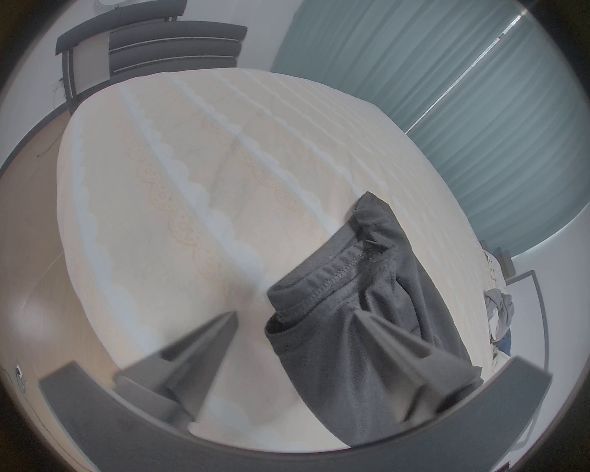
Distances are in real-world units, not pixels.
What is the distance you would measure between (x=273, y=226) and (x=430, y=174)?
2.742ft

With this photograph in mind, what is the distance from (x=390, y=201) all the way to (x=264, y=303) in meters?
0.23

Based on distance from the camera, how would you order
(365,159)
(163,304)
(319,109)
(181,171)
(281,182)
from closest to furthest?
(163,304) < (181,171) < (281,182) < (365,159) < (319,109)

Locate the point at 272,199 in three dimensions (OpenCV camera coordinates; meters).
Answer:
(-0.018, -0.030, 0.126)

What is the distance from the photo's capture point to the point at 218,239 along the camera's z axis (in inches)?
3.74

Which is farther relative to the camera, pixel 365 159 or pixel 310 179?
pixel 365 159

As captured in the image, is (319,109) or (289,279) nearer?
(289,279)

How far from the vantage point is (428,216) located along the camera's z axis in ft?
0.93

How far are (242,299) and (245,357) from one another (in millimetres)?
33

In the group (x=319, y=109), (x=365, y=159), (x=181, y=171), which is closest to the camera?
(x=181, y=171)

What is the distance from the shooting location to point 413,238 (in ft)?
0.68

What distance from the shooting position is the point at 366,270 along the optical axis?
13.5 centimetres

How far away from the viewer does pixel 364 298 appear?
0.12 metres

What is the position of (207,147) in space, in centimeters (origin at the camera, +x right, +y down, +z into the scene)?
(-7.8, -8.0, 12.1)

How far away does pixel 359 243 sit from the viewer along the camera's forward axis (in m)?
0.14

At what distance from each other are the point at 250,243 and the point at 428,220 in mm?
354

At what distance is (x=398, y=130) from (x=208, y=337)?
44.16 inches

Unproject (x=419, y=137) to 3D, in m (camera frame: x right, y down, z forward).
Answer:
(1.075, -0.849, 1.007)

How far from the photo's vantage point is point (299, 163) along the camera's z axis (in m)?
0.16

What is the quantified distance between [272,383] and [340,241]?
0.386ft

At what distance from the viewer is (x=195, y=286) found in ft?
0.26

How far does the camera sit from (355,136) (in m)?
0.28

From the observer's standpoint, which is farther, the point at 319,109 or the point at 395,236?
the point at 319,109
